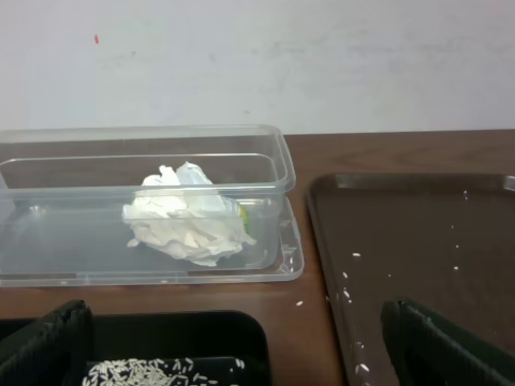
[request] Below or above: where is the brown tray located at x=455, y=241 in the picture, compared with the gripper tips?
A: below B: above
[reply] B
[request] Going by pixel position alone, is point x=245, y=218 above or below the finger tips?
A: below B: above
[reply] B
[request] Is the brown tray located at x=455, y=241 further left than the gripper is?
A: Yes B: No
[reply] B
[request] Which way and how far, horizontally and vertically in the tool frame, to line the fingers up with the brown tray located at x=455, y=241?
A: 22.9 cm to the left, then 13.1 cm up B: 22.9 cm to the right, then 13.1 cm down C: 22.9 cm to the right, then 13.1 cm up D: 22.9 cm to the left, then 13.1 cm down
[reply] B
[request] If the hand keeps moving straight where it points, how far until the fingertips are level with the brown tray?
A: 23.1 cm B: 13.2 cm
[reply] A
